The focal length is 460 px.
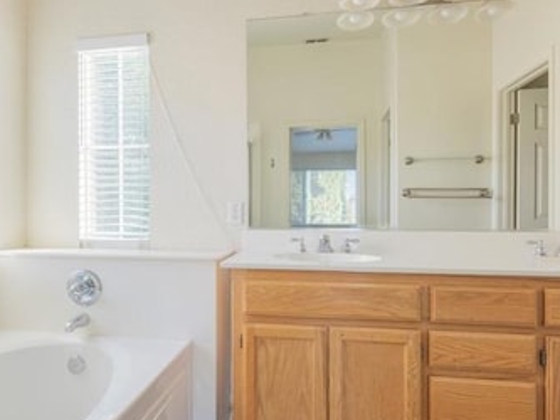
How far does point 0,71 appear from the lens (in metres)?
2.19

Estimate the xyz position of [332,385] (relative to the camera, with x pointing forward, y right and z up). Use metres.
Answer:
(1.69, 0.17, -0.63)

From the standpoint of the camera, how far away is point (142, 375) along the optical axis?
5.18ft

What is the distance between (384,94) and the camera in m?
2.27

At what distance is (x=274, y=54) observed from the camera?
7.56 ft

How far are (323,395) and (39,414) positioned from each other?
1.16 m

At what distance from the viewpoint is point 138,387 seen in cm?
148

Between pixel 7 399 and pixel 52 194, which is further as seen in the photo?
pixel 52 194

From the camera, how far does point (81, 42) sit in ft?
7.76

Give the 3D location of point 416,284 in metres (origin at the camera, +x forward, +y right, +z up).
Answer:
(1.69, 0.46, -0.26)

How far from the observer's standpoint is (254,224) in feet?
7.56

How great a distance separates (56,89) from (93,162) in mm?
451

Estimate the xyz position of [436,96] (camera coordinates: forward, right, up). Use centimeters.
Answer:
(225, 69, 51)

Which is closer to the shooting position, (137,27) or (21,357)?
(21,357)

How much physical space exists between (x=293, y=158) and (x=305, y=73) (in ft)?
1.37

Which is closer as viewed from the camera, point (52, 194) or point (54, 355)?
point (54, 355)

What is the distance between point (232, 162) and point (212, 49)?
58 centimetres

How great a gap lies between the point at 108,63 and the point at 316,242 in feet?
4.76

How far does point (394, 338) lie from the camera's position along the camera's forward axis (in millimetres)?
1685

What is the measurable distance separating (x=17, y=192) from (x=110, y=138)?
1.91 ft

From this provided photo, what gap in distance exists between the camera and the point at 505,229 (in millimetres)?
2224
